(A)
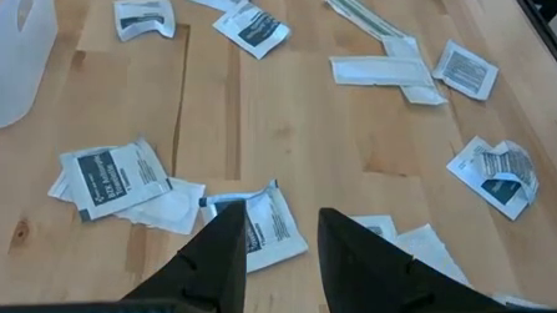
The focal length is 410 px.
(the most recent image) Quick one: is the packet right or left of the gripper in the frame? left
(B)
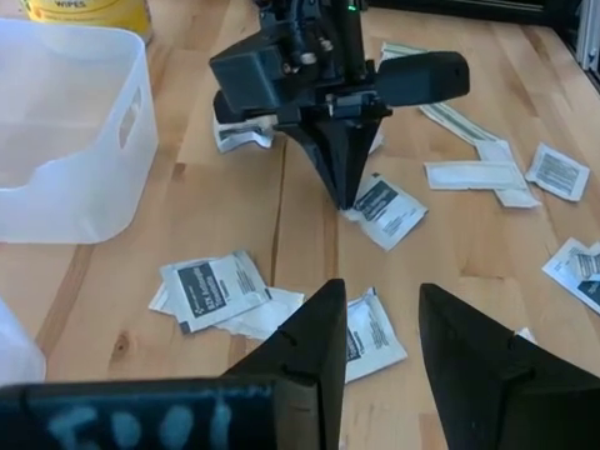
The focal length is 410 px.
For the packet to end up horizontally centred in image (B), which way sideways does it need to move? left
